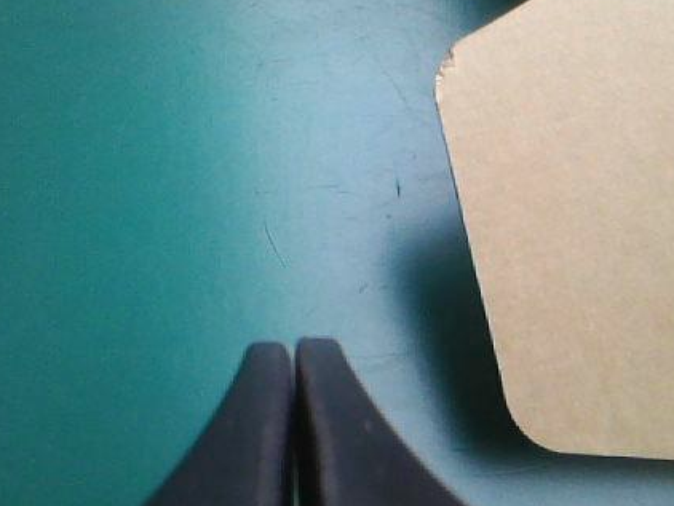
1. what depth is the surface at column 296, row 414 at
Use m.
The depth is 0.101 m.
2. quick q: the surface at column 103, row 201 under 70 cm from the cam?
Yes.
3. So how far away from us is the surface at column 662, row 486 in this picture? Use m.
Estimated at 0.296 m.
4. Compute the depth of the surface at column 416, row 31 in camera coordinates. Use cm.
About 34.6 cm.
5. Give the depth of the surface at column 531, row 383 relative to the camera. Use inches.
Around 8.5 in.
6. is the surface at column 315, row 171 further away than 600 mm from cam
No.
